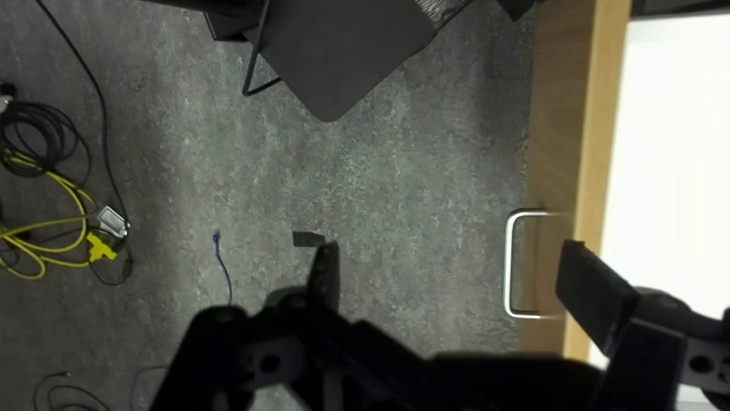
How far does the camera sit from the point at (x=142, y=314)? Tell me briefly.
Relative to the camera, the point at (x=142, y=314) sits at a depth of 148.1 centimeters.
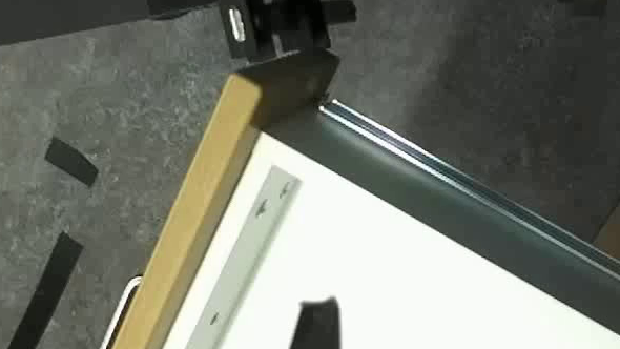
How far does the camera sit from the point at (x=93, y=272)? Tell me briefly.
Relative to the camera, the point at (x=93, y=272) sits at a depth of 147.6 centimeters.
